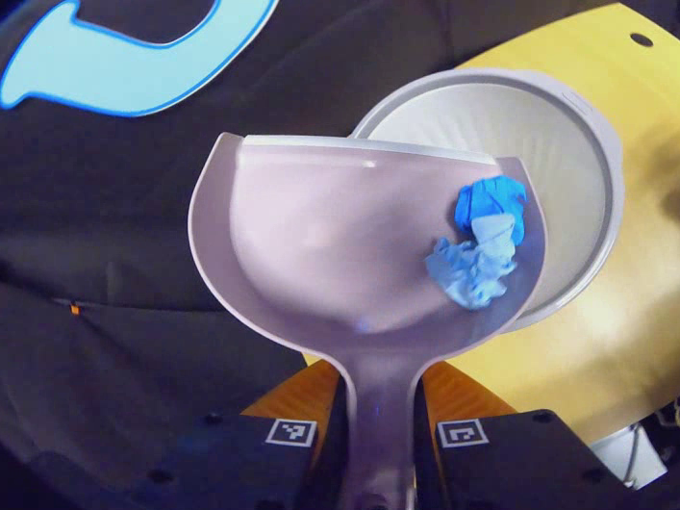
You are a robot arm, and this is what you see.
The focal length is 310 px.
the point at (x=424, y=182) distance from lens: 173mm
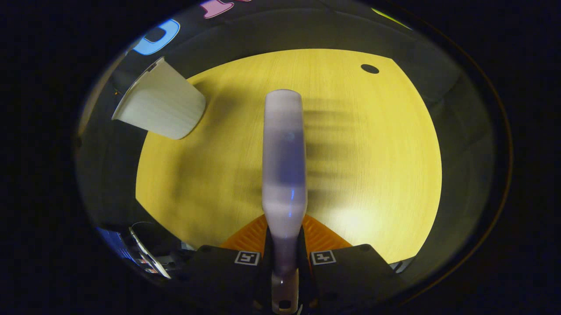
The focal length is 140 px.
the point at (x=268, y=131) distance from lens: 105mm
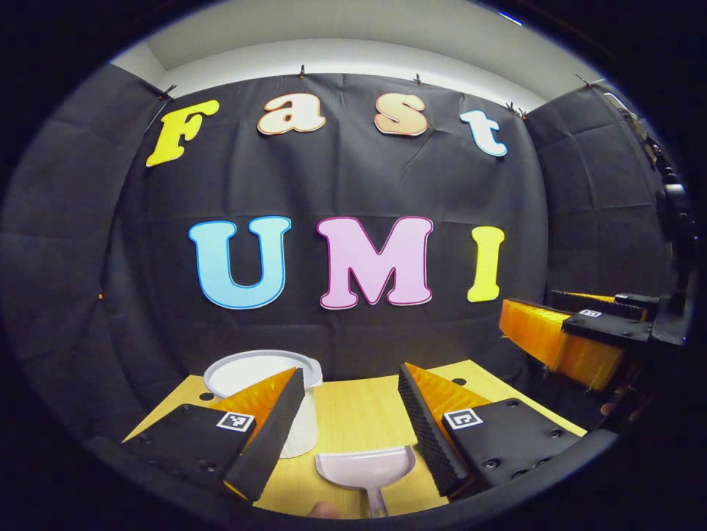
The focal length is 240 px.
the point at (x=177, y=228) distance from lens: 348mm
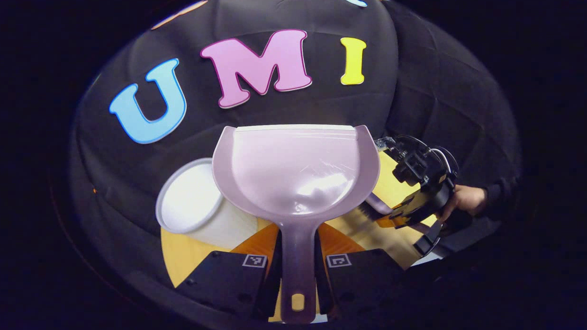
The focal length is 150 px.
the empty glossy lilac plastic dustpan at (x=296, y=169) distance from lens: 164mm
